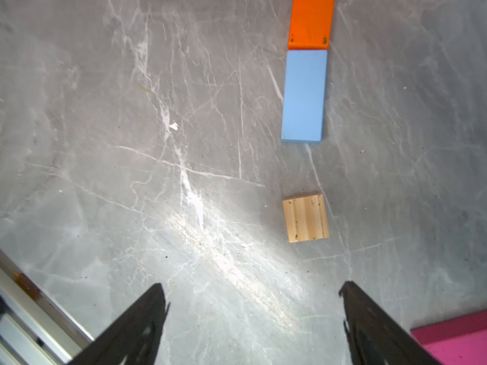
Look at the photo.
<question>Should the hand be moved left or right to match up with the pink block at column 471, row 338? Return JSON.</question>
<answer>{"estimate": "right"}</answer>
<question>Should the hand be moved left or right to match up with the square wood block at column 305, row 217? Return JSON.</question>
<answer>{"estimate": "right"}</answer>
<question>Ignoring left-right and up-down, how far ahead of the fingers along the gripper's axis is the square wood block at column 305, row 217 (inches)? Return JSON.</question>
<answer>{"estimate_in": 2}</answer>
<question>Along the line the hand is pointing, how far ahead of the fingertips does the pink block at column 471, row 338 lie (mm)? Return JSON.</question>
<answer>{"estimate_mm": 17}</answer>
